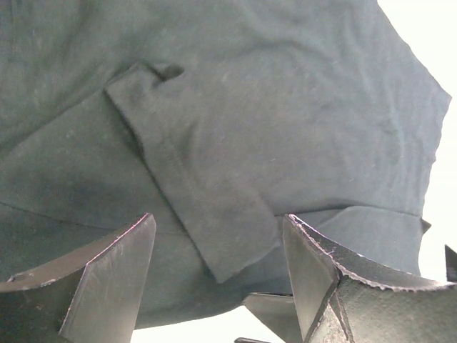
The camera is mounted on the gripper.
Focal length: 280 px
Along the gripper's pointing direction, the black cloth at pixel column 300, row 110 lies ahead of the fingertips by 14.7 cm.
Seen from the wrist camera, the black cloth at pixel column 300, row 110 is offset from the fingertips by 7.6 cm to the right.
